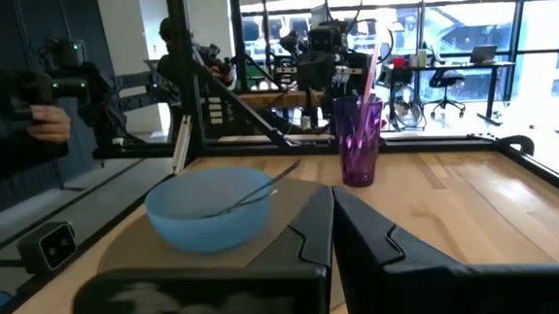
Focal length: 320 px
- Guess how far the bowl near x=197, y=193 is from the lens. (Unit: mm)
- approx. 492mm
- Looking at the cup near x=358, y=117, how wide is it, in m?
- approx. 0.073m
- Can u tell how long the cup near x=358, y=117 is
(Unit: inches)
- approx. 6.3in
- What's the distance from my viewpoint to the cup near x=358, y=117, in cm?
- approx. 54.3cm
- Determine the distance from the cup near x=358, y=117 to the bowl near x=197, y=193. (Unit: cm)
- approx. 29.1cm
